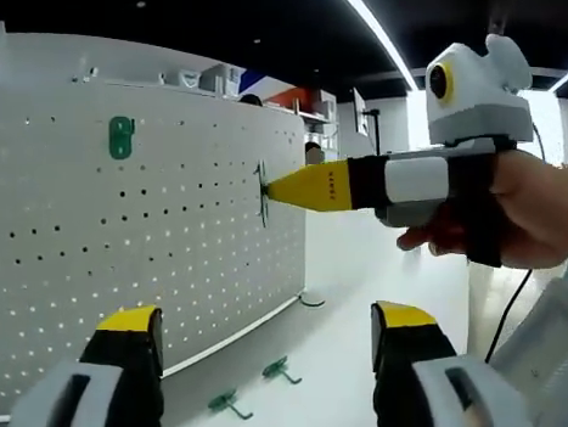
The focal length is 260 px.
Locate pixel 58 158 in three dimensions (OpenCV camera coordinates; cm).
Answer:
(-20.6, -4.5, 16.5)

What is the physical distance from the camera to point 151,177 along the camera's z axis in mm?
251

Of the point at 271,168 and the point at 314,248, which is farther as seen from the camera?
the point at 314,248

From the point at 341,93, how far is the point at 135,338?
5749 millimetres

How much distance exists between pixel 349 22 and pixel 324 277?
130.51 inches

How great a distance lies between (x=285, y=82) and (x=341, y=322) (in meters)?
4.650

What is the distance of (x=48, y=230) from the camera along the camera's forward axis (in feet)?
0.537

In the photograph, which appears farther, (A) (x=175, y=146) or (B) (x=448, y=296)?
(B) (x=448, y=296)

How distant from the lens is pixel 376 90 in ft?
15.801

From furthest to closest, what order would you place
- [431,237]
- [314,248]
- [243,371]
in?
1. [314,248]
2. [243,371]
3. [431,237]

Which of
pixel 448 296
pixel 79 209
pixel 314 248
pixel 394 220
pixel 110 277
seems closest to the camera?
pixel 394 220

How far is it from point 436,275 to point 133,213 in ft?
2.166

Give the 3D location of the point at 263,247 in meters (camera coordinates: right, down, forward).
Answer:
(-0.034, 0.056, 0.421)

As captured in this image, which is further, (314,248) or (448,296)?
(314,248)

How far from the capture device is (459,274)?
1.800ft

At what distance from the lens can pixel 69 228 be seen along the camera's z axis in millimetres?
183

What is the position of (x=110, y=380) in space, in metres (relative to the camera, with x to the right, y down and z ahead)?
(-0.045, 0.047, 0.046)

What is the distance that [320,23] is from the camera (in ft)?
8.433

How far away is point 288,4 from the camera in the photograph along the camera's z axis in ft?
6.987

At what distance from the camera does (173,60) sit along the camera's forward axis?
245.1 centimetres

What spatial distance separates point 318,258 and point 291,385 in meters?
0.481

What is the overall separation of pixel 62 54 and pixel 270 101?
10.892 ft

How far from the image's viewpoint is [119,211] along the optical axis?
22.6cm
